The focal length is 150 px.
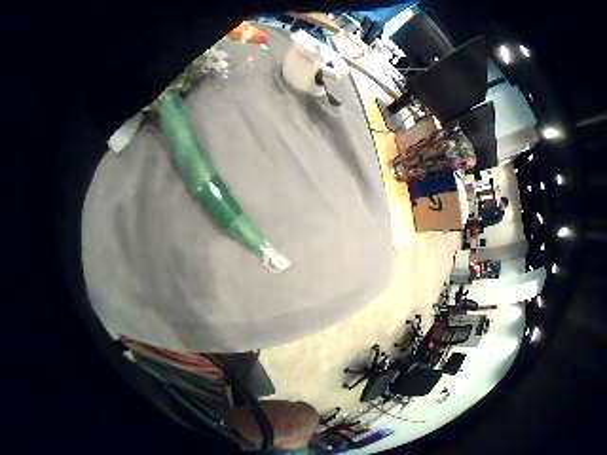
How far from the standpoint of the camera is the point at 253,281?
15.2 cm

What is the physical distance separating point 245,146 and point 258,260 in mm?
142

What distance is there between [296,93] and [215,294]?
1.087ft

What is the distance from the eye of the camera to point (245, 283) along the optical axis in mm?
147

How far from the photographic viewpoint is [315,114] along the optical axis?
9.44 inches

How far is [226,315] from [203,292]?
1.47 inches

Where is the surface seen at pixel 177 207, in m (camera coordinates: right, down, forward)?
(-0.136, 0.000, 0.122)

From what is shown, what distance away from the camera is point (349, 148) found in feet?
0.84

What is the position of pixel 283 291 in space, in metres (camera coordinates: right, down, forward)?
(-0.029, 0.105, 0.167)

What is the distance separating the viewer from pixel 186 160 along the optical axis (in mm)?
121

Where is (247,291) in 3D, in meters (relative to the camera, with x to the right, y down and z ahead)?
(-0.067, 0.096, 0.146)

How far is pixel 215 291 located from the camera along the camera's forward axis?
12.9 centimetres

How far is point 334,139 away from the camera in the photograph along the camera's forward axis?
25.0cm

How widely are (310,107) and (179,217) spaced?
10.48 inches

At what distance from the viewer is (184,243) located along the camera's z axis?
12.2 cm

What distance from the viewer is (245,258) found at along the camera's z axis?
152 mm

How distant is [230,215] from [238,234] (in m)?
0.02
